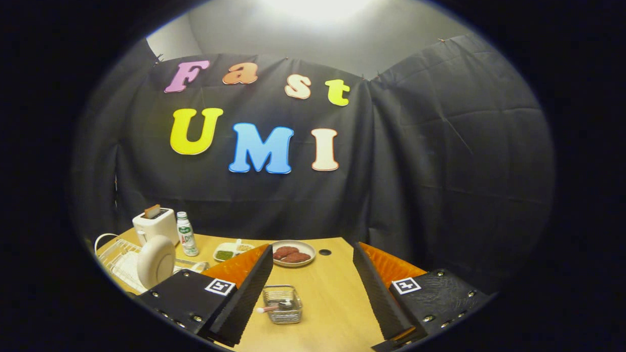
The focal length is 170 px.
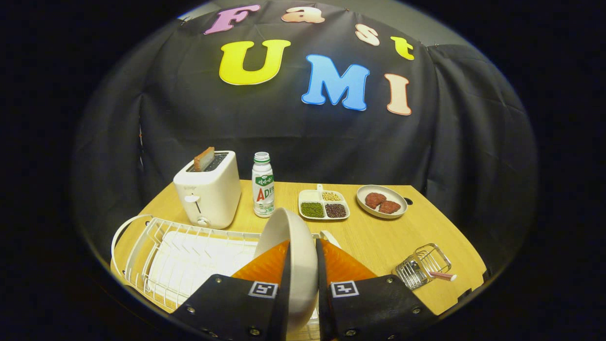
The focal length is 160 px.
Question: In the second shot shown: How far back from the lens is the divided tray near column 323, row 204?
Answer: 49.8 cm.

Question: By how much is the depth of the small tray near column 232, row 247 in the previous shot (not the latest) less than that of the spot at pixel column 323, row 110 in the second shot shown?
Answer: 13.4 cm.

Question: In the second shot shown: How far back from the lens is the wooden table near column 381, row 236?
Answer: 37.3 cm.

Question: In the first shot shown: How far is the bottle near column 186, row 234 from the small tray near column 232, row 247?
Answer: 21.4 cm.

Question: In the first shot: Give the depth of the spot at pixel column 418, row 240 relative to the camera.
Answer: 70.4 cm.

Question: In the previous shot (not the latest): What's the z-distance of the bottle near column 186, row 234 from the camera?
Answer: 39.7 cm.

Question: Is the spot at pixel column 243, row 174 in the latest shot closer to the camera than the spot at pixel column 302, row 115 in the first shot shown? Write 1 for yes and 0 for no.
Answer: 1

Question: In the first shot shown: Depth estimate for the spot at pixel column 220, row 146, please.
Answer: 78.3 cm.

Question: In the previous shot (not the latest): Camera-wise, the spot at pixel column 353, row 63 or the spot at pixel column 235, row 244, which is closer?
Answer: The spot at pixel column 235, row 244.

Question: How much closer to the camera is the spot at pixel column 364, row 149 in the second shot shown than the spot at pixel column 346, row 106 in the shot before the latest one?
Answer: 30.5 cm.

